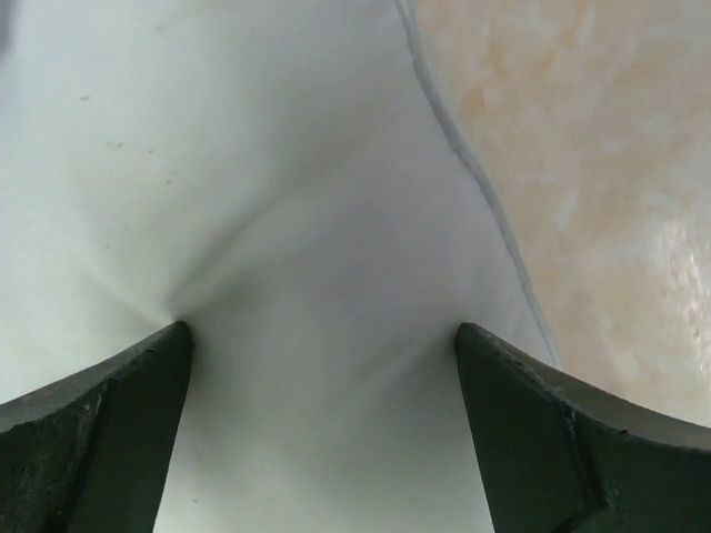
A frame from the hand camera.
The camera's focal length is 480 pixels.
> Which is the closer of the two, the surface at [562, 345] or the surface at [253, 309]?
Pretty sure it's the surface at [253, 309].
> The surface at [270, 370] or the surface at [596, 217]: which one is nearer the camera?
The surface at [270, 370].
> Depth estimate for the surface at [609, 198], please.
Depth: 25.7cm.
> Tell me how far into the scene the surface at [693, 62] sits, measured from the camera.
It's roughly 23.8cm from the lens.
> Estimate the distance from the camera to the surface at [671, 368].
Approximately 25.4cm.
